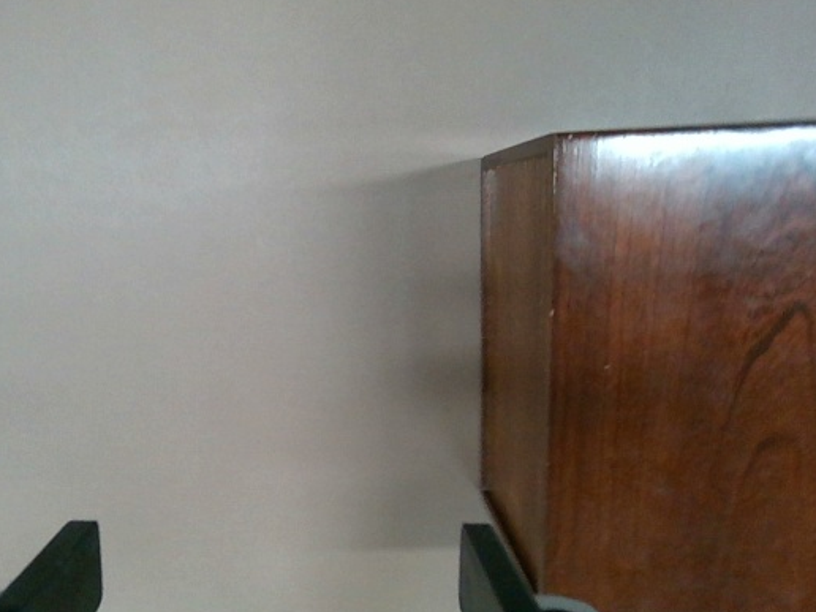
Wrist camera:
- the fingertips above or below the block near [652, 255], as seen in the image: below
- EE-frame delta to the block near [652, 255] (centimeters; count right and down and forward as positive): (22.1, -8.6, 23.0)
